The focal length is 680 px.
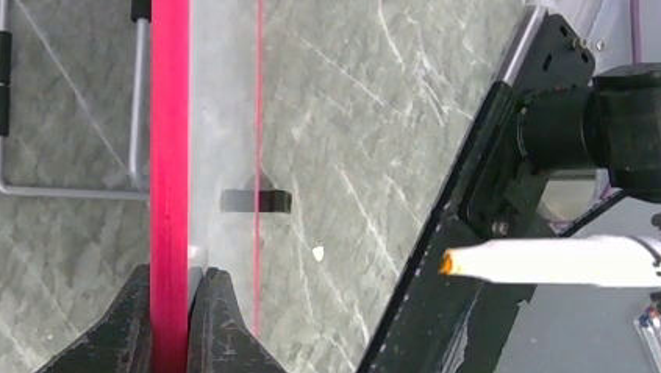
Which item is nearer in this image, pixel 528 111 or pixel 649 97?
pixel 649 97

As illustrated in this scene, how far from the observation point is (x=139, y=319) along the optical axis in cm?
10.2

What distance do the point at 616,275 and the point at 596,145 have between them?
1.333 ft

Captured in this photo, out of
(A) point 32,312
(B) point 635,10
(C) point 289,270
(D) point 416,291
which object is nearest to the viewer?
(A) point 32,312

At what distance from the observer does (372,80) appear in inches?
19.11

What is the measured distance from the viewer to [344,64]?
46.9 cm

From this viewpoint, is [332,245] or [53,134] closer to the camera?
[53,134]

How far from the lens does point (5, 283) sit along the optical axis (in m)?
0.327

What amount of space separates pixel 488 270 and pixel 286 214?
1.017ft

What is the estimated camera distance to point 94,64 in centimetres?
35.8

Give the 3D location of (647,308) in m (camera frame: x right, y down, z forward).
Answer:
(0.294, 0.116, 0.693)

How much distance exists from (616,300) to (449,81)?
0.280m

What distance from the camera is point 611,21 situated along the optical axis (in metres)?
0.661

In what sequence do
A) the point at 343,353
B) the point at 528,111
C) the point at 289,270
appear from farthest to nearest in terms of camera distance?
the point at 528,111 → the point at 343,353 → the point at 289,270

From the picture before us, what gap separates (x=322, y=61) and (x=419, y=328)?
20.7 centimetres

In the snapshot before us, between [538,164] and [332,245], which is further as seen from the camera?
[538,164]

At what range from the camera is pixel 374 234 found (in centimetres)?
48.6

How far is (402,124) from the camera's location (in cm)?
50.2

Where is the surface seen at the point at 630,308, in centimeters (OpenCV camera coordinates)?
(27.3, 11.4, 67.6)

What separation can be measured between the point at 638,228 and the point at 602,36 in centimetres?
18.0

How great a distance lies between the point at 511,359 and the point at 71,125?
40.1 centimetres

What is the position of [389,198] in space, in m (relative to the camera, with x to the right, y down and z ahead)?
(0.040, 0.009, 0.495)

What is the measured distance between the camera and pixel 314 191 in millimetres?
454
